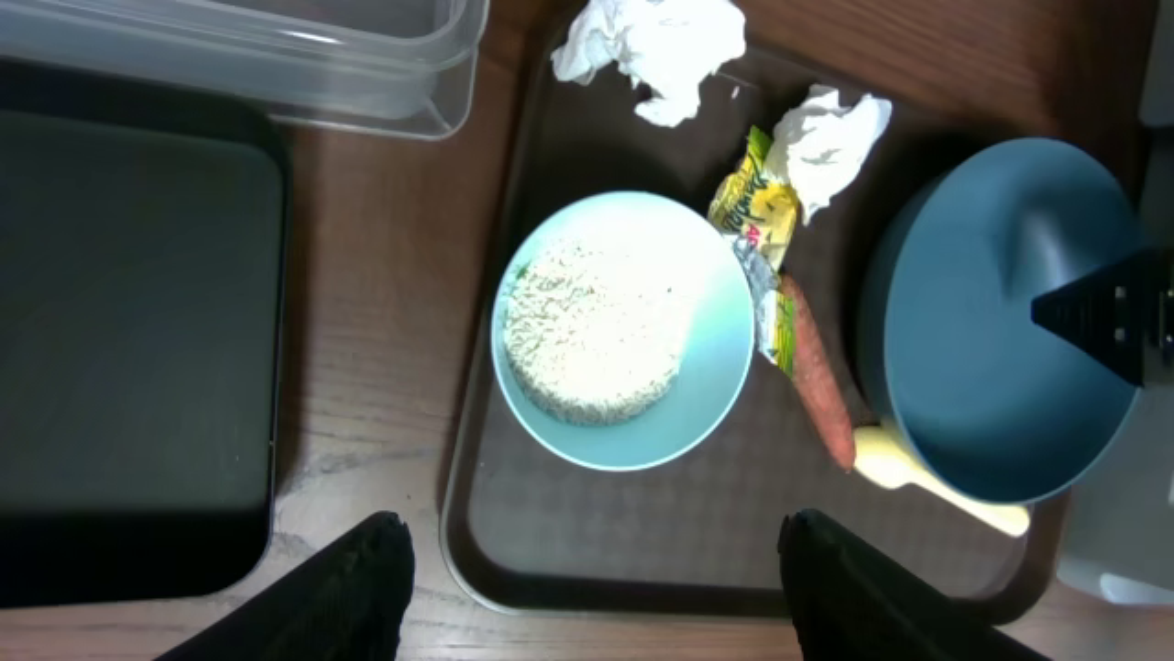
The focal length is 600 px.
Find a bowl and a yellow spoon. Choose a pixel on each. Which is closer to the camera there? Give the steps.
Bowl: at (650, 439), depth ≈ 27.7 cm
Yellow spoon: at (886, 465), depth ≈ 34.7 cm
Compare the depths: 27.7 < 34.7
Closer to the camera: bowl
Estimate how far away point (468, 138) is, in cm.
27.5
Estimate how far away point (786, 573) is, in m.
0.090
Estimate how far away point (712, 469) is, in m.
0.325
